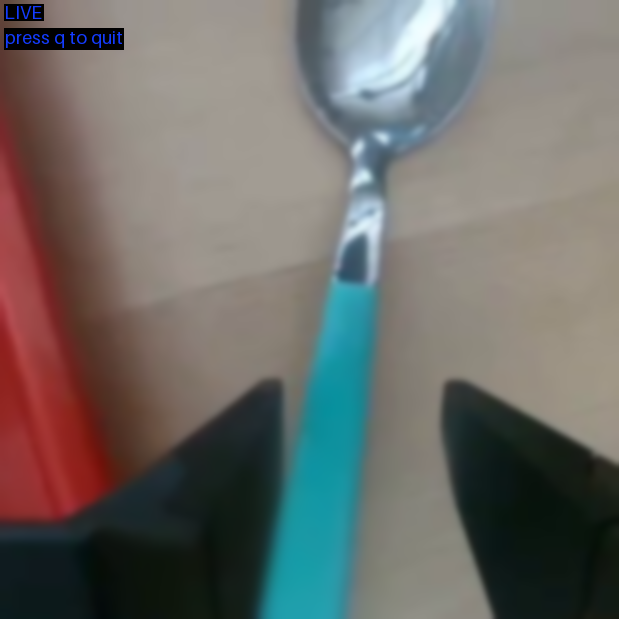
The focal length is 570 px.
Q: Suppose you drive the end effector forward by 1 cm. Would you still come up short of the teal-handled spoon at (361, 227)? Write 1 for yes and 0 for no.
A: 1
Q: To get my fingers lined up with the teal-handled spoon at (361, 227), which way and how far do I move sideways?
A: Left: 0.1 cm
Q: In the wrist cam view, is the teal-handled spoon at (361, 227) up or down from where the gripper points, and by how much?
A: Up: 3.1 cm
